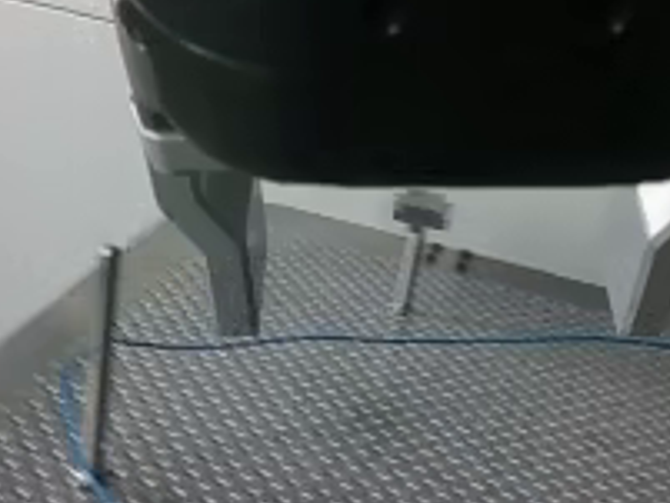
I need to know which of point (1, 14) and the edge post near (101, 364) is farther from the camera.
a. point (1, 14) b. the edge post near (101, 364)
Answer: a. point (1, 14)
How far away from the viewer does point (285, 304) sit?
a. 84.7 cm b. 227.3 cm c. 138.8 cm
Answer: a. 84.7 cm
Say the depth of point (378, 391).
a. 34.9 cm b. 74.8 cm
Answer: b. 74.8 cm
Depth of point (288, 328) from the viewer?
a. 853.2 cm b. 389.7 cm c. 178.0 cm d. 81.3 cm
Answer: d. 81.3 cm
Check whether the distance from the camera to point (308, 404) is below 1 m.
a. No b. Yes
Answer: b. Yes
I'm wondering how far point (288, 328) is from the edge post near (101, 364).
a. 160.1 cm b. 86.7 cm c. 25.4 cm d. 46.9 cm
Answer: c. 25.4 cm
